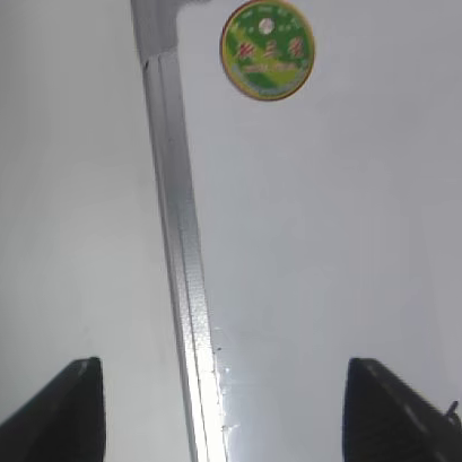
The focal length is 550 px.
Q1. Need to know: does aligning with the grey frame strip require a leftward move of the jaws? Return a boolean.
A1. true

Q2. I want to know how far the grey frame strip is from the camera. Report lengths in inches. Roughly is fine. Don't use digits.
A2. twelve inches

